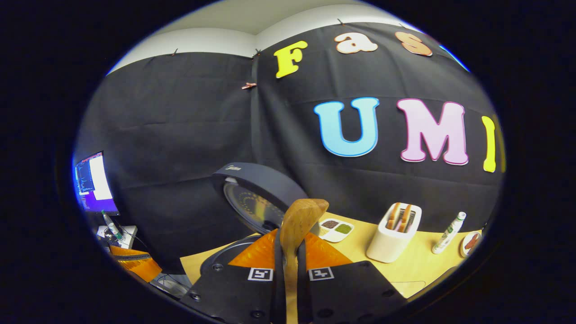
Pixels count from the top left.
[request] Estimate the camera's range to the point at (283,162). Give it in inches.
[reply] 35.0in
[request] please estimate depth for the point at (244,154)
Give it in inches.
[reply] 38.8in
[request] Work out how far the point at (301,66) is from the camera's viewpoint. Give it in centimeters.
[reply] 70.5cm
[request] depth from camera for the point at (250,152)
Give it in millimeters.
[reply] 1001mm
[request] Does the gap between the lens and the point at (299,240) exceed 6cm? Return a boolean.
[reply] true
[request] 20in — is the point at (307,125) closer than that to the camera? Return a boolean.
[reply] false
